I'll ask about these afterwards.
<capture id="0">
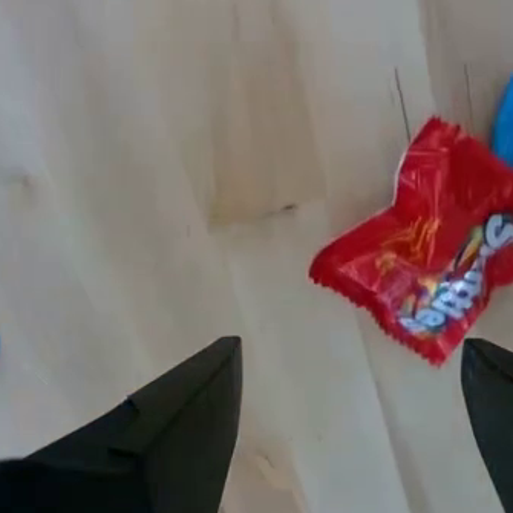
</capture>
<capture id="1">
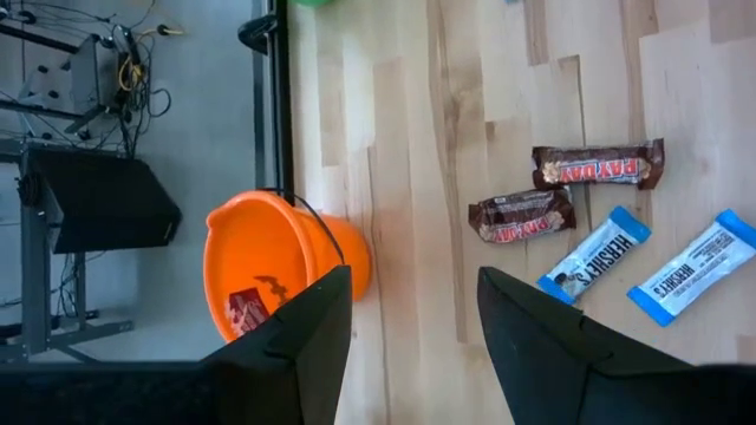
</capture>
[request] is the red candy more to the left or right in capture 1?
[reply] Left.
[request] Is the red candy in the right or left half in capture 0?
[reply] Right.
